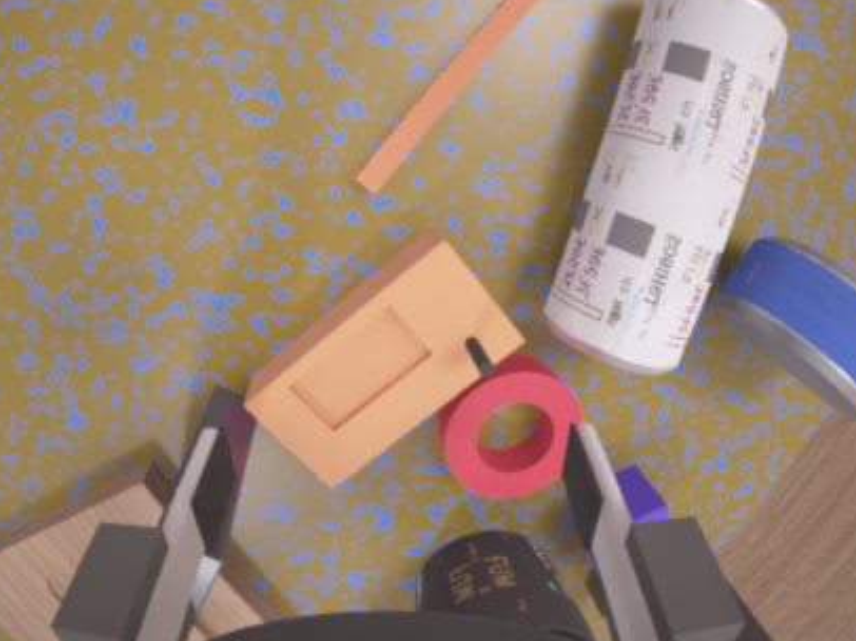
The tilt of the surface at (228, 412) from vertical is 0 degrees.
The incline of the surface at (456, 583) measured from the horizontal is 85 degrees.
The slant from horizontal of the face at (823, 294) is 54 degrees.
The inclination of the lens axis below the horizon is 70 degrees.
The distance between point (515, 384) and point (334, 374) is 7 cm.
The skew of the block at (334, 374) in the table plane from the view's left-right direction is 38 degrees.
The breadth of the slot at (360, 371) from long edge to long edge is 2 cm.
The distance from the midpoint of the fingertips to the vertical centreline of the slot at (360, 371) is 1 cm.
